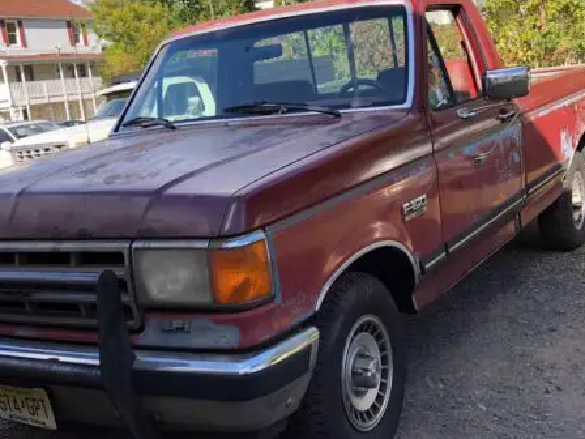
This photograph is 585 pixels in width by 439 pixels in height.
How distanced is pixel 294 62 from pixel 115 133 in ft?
3.56

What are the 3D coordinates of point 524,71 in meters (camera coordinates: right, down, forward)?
(1.26, -0.81, 4.11)

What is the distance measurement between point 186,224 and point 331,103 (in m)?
1.52

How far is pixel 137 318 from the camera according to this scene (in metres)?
2.47

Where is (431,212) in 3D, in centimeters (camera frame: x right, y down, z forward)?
(65, -3, 349)

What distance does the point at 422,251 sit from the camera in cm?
339

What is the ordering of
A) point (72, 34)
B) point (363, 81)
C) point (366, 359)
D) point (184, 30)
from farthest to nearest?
point (72, 34) → point (184, 30) → point (363, 81) → point (366, 359)

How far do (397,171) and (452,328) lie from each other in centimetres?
175

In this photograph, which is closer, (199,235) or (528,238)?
(199,235)

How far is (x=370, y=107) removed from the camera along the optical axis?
3.61m

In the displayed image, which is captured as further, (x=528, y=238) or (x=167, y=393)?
(x=528, y=238)

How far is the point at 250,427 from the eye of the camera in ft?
7.87

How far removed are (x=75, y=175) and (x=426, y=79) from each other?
69.8 inches

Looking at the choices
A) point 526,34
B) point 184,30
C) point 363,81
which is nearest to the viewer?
point 363,81

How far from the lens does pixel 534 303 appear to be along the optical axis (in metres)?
4.93

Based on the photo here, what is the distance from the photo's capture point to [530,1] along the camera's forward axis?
1156cm

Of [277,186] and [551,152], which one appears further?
[551,152]

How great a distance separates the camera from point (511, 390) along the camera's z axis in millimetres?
3702

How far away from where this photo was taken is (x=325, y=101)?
372 centimetres

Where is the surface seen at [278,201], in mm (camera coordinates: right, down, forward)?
(-47, -59, 2512)

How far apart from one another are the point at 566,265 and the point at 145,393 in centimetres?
417

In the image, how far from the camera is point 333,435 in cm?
276

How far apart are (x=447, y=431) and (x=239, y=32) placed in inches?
93.5
